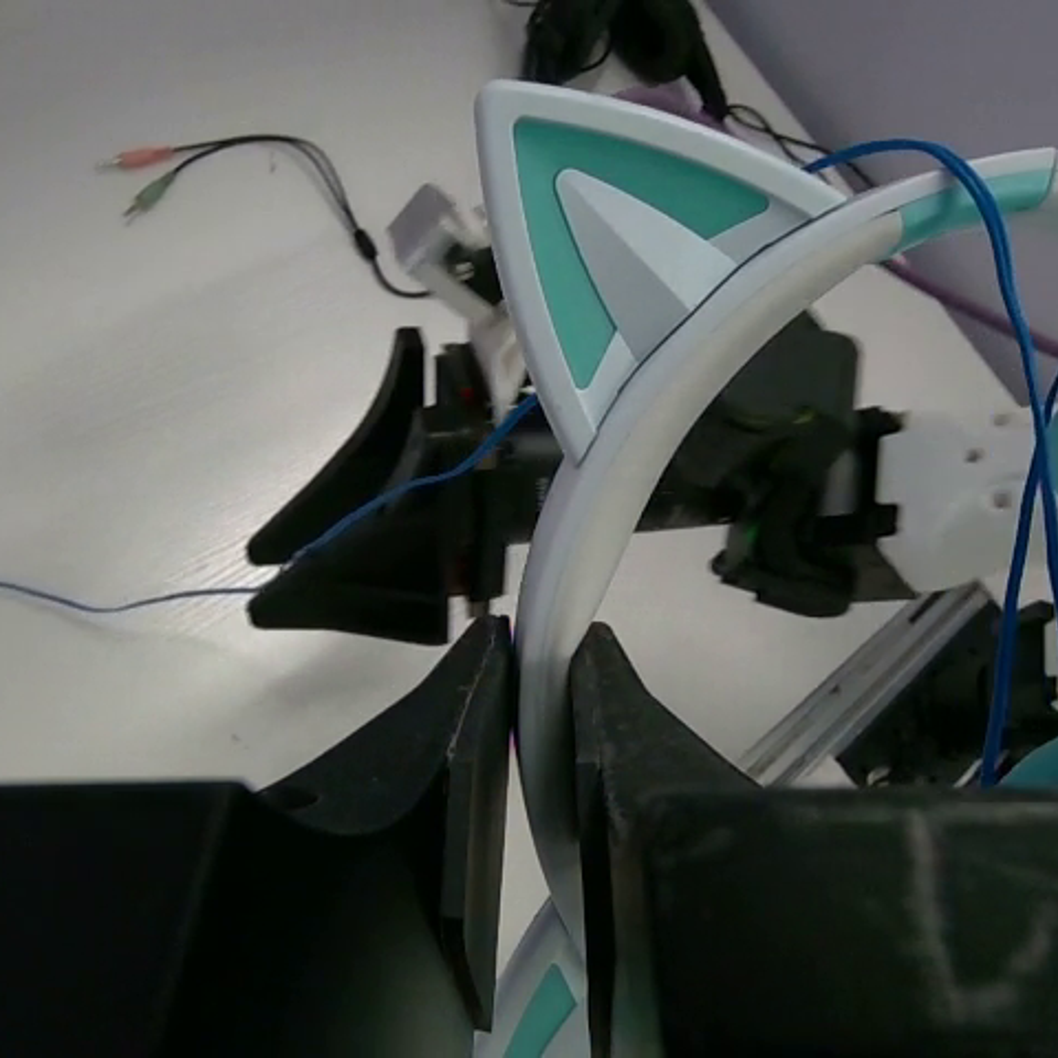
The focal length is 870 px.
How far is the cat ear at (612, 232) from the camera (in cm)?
11.8
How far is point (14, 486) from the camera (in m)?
0.466
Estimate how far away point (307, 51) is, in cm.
62.2
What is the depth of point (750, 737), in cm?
56.8
